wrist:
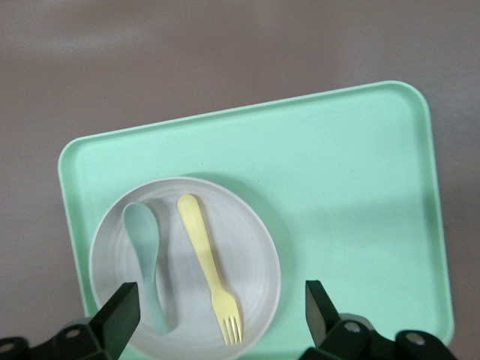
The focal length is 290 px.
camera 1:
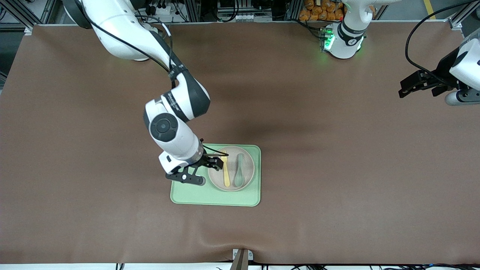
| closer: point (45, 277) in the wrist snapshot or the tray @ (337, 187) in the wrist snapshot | the tray @ (337, 187) in the wrist snapshot |
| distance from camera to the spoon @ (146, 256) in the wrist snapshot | 29.6 cm |
